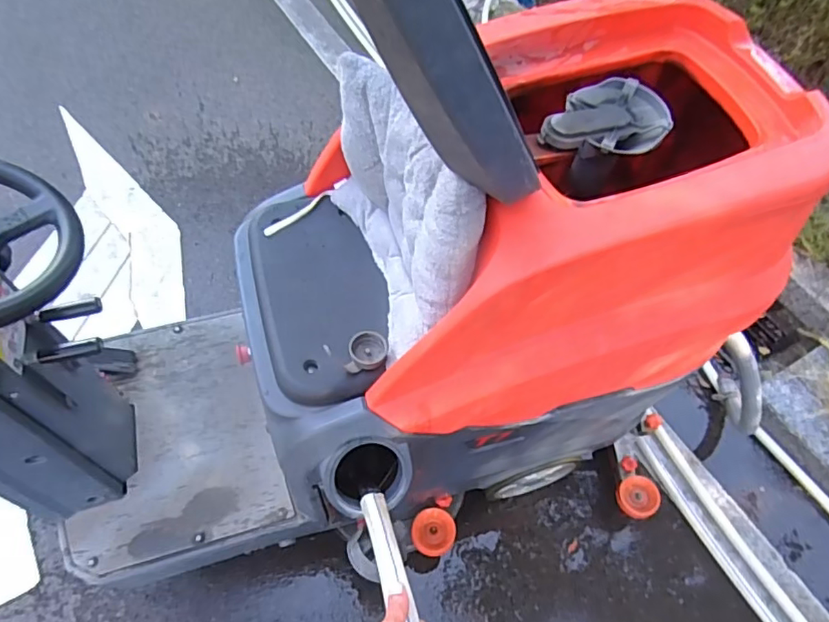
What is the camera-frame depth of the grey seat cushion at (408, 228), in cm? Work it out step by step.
Opposite edges: (344, 52), (439, 319)
True size parallel to the image plane ≈ 41.9 cm
Apparent size = √((439 − 344)² + (319 − 52)²) = 283 px
Focal length ≈ 550 px
Depth = focal length × true size ÷ apparent size = 550 × 41.9 ÷ 283 = 81.4 cm
